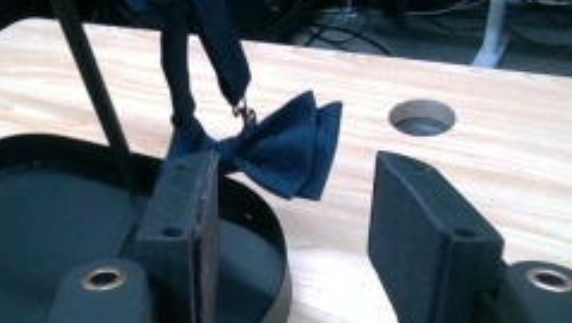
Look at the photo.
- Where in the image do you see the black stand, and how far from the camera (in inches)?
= column 94, row 70, 11.9 in
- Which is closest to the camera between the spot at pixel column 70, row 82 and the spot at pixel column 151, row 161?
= spot at pixel column 151, row 161
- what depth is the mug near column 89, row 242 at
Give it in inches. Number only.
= not visible
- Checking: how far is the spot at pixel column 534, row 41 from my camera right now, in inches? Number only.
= 65.9
